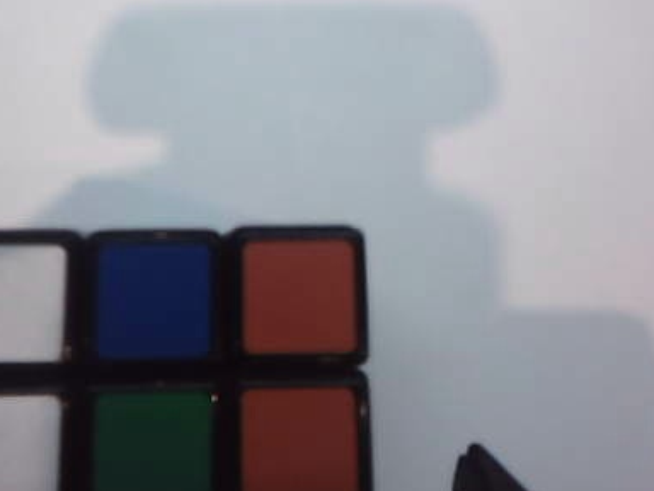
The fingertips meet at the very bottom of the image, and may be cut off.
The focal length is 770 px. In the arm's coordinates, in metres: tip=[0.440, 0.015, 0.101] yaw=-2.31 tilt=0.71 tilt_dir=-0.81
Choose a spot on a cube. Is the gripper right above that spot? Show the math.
Cube: pixel (152, 398)
Going straight down, the gripper lands at: (173, 465)
Error right in the image ≈ -0.002 m
Error up in the image ≈ 0.009 m
Image right, in the arm's axes = (cos(yaw), sin(yaw)) = (cos(-2.31), sin(-2.31)) = (-0.674, -0.739)
Image up, in the arm's axes = (-sin(yaw), cos(yaw)) = (0.739, -0.674)
Move = error right × image right + error up × image up = -0.002 × (-0.674, -0.739) + 0.009 × (0.739, -0.674) = (0.008, -0.005) m
Goal = tip + move = (0.440, 0.015) + (0.008, -0.005) = (0.448, 0.010) m
Length of the move = √(0.008² + (-0.005)²) = 0.009 m
Lined up (within 0.02 m)? 0.009 < 0.02, so yes
